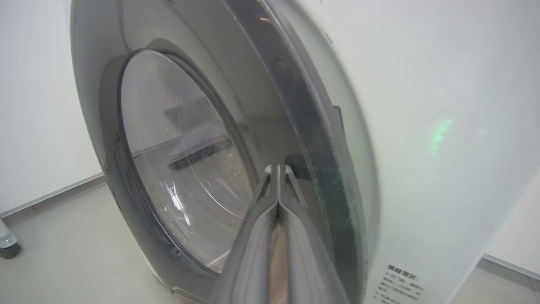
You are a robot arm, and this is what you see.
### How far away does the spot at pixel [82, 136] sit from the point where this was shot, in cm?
Roughly 82.4 centimetres

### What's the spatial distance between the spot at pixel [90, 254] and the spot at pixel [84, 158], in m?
Roughly 0.442 metres

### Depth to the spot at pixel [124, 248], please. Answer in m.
Roughly 0.648 metres

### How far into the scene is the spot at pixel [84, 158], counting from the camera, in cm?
Roughly 86.0 centimetres

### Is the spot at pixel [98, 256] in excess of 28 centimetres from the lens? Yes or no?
Yes

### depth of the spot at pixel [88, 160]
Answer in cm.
Roughly 87.2 centimetres

